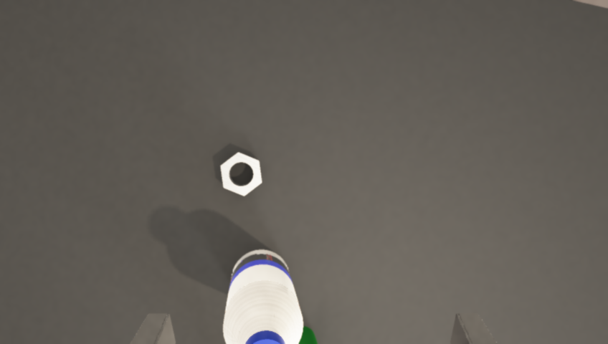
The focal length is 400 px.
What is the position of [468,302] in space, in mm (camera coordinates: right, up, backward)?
(191, -152, -461)

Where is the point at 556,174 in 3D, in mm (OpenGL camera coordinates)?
(297, -3, -466)

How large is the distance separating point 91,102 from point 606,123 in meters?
0.579

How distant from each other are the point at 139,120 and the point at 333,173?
21.0 cm

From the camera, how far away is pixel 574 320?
479mm

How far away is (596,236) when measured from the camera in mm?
477

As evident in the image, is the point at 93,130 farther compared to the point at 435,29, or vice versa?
the point at 435,29

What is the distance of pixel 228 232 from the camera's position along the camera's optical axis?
42.1 cm

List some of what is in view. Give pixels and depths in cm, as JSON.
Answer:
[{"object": "bottle", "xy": [262, 302], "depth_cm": 29.5}, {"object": "nut", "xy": [236, 186], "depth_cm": 40.0}]

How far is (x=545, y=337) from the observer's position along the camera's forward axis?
476 mm

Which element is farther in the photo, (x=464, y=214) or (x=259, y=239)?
(x=464, y=214)

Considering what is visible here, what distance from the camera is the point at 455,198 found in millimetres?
452

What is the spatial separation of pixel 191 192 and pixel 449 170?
0.938 feet

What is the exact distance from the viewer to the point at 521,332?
471 mm

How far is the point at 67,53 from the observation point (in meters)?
0.392

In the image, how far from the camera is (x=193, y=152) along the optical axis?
413mm

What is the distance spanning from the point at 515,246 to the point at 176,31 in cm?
44.7
